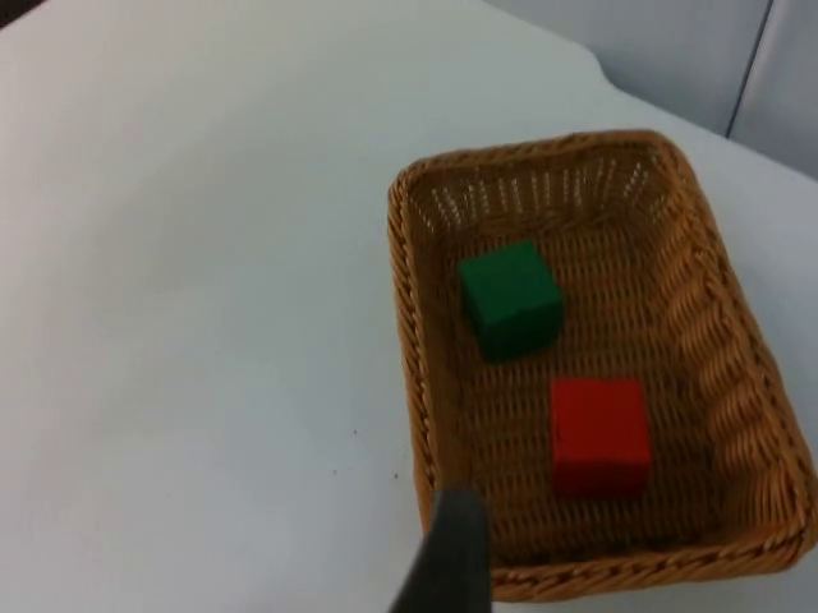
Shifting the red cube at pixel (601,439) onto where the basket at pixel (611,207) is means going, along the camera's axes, 41 millimetres right, 142 millimetres up and 137 millimetres forward.
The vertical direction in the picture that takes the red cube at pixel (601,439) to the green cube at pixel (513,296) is up.
